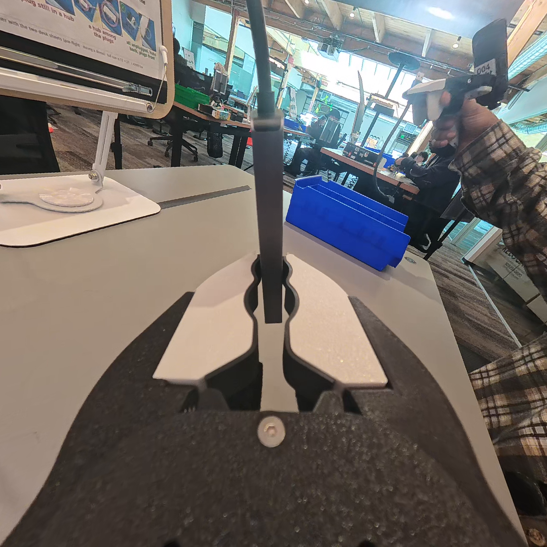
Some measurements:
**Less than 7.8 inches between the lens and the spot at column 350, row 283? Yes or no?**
no

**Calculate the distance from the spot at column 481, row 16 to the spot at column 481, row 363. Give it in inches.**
160.7 inches

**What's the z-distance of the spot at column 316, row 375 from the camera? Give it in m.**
0.066 meters

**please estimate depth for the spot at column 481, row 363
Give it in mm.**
1670 millimeters

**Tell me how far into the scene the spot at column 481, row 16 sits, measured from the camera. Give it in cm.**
280.0 centimeters

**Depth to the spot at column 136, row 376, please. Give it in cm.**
6.3 centimeters

